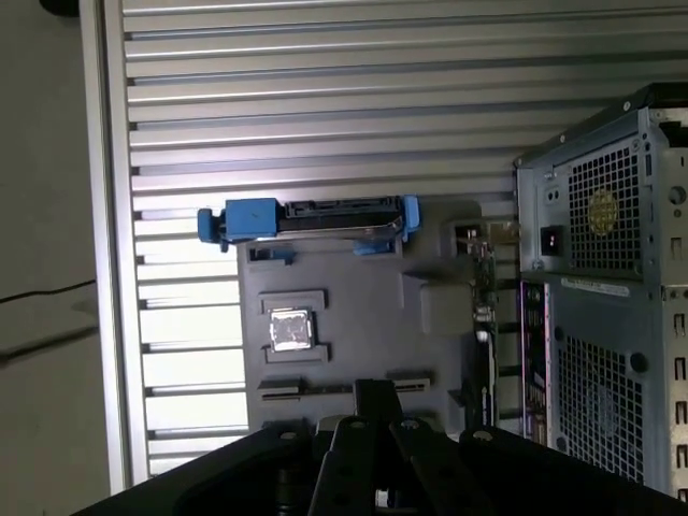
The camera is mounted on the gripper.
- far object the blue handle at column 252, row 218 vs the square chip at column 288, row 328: square chip
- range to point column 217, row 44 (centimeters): 37.5
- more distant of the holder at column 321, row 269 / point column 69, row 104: point column 69, row 104
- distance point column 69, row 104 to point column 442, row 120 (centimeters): 115.9
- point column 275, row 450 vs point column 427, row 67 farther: point column 427, row 67
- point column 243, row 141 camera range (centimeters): 37.7
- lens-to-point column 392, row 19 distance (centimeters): 37.5
